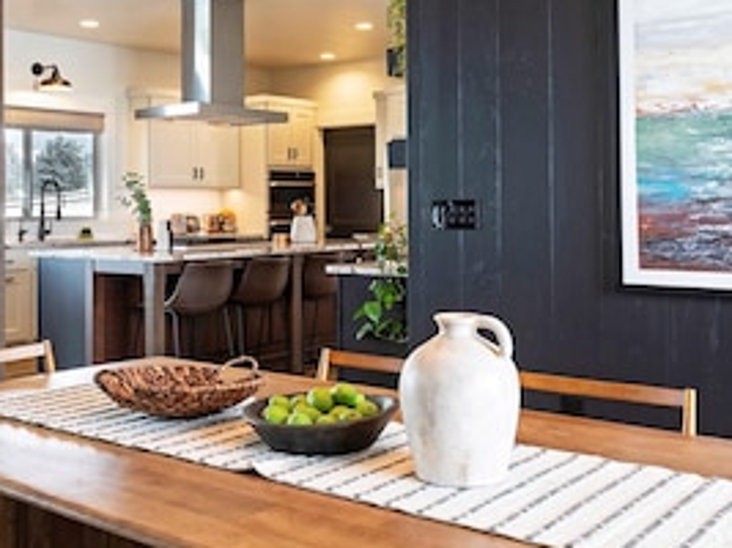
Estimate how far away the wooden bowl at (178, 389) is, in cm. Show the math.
Edge pixels: (94, 383), (261, 383)
Real size ≈ 34.8 cm
Size in the image = 261 − 94 = 167 px
Focal length ≈ 980 px
Distance from the camera = focal length × real size ÷ size in the image = 980 × 34.8 ÷ 167 = 204.2 cm
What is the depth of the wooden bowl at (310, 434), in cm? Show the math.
Edge pixels: (244, 413), (394, 415)
Real size ≈ 26.7 cm
Size in the image = √((394 − 244)² + (415 − 413)²) = 150 px
Distance from the camera = focal length × real size ÷ size in the image = 980 × 26.7 ÷ 150 = 174.4 cm
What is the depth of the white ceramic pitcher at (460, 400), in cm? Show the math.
Edge pixels: (459, 312), (459, 488)
Real size ≈ 27.8 cm
Size in the image = 488 − 312 = 176 px
Distance from the camera = focal length × real size ÷ size in the image = 980 × 27.8 ÷ 176 = 154.8 cm
